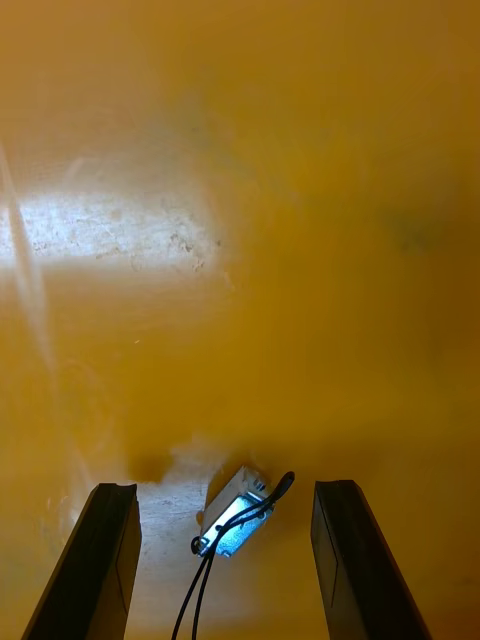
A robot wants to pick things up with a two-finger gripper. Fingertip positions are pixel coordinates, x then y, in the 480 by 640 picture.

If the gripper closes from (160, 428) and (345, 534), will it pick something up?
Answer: Yes

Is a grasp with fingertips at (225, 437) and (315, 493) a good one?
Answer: Yes

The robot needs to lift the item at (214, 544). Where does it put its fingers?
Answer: [[173, 486], [274, 545]]

